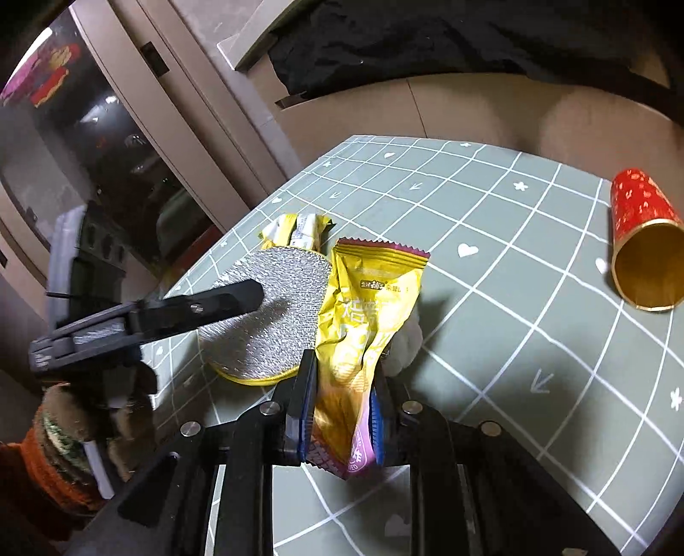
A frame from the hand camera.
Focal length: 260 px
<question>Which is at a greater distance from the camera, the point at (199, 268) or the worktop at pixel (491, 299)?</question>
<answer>I'd go with the point at (199, 268).</answer>
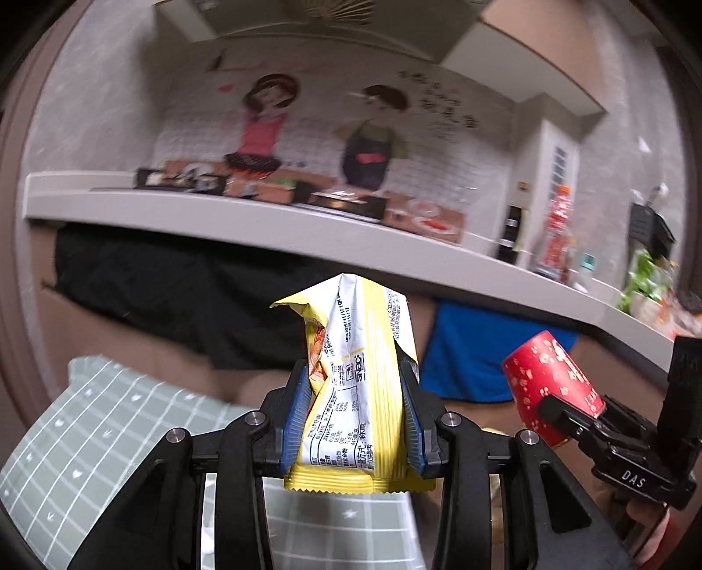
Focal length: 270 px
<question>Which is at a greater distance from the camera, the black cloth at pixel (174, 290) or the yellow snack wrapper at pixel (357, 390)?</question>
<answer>I'd go with the black cloth.</answer>
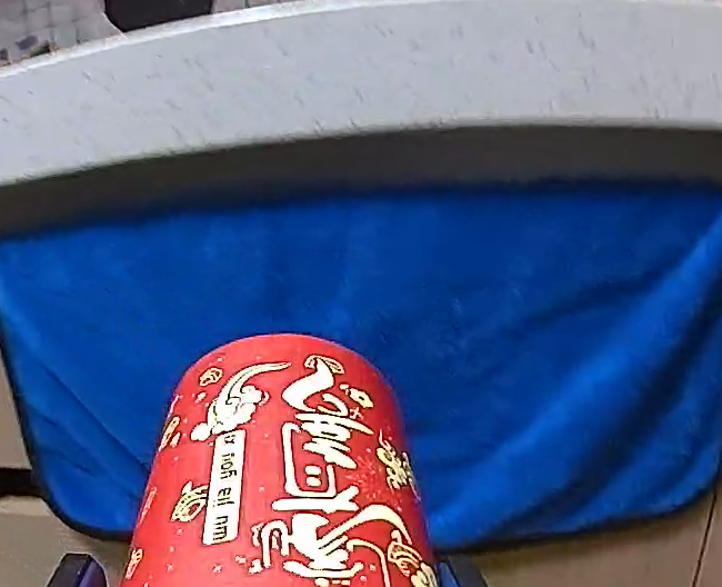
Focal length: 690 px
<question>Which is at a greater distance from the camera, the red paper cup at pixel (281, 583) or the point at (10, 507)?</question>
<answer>I'd go with the point at (10, 507).</answer>
